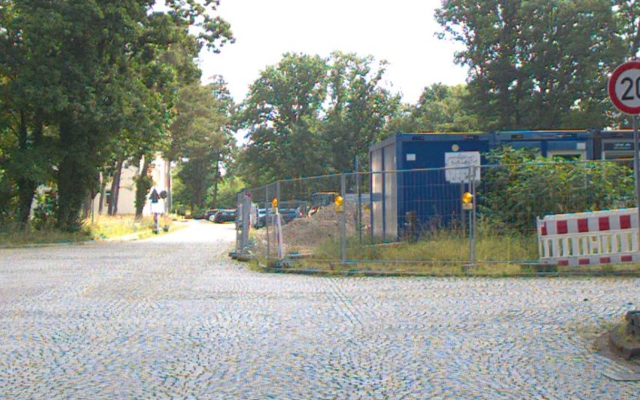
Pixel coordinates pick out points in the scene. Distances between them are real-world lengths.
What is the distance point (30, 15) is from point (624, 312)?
52.0m

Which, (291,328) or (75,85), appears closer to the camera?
(291,328)

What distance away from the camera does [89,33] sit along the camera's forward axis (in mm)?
62738

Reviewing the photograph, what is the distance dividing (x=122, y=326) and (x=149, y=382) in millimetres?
5142

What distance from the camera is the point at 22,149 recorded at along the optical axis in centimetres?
6667

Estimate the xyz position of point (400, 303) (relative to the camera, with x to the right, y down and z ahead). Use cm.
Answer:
(122, 151, 1992)

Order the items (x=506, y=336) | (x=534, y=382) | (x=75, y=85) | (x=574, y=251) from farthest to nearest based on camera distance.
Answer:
(x=75, y=85) → (x=574, y=251) → (x=506, y=336) → (x=534, y=382)

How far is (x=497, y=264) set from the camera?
89.7ft

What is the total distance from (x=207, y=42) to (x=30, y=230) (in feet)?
43.0

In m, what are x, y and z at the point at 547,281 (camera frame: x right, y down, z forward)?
(4.02, 1.38, 23.31)

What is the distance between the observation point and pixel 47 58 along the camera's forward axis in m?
62.6

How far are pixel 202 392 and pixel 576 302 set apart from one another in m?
10.5

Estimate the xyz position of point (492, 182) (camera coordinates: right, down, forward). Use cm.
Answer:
(421, -42, 3226)

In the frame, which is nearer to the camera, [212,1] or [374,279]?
[374,279]

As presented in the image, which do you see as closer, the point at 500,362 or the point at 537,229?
the point at 500,362

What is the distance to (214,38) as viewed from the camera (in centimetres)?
6772

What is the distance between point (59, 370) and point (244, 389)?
2.06 meters

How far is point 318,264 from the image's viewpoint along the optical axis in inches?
1159

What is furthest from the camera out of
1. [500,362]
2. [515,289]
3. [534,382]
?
[515,289]

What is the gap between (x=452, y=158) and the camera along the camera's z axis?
29410mm

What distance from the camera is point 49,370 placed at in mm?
11781

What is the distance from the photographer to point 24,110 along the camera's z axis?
65.8 m

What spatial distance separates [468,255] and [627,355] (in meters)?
13.7
